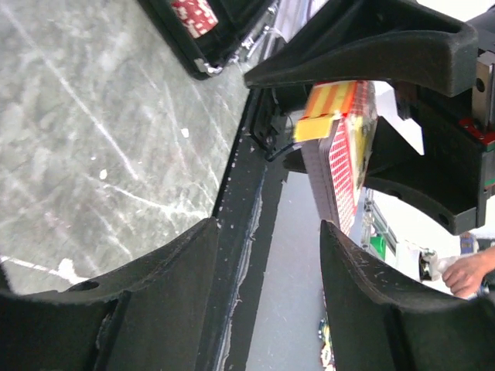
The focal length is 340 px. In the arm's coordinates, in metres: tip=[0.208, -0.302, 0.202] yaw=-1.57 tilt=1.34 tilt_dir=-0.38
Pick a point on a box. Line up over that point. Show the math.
Box: at (345, 147)
Spot straight below the gripper: (267, 226)
Error right in the picture ≈ 0.006 m
Error up in the picture ≈ 0.033 m
Picture right, in the arm's axes = (cos(yaw), sin(yaw)) = (cos(-1.57), sin(-1.57)) = (0.001, -1.000)
Picture up, in the arm's axes = (-sin(yaw), cos(yaw)) = (1.000, 0.001)
Move = error right * picture right + error up * picture up = 0.006 * (0.001, -1.000) + 0.033 * (1.000, 0.001) = (0.033, -0.006) m
Goal = tip + move = (0.208, -0.302) + (0.033, -0.006) = (0.241, -0.308) m
Length of the move = sqrt(0.033^2 + (-0.006)^2) = 0.034 m
Lined up already (within 0.02 m)? 0.034 >= 0.02, so no
